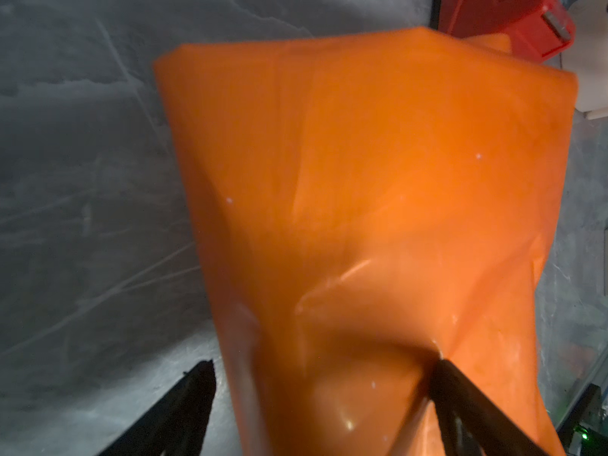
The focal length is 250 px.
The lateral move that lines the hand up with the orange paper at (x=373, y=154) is 1.3cm to the right.
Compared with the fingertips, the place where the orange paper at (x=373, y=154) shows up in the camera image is higher.
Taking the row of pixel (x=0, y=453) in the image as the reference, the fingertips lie above it.
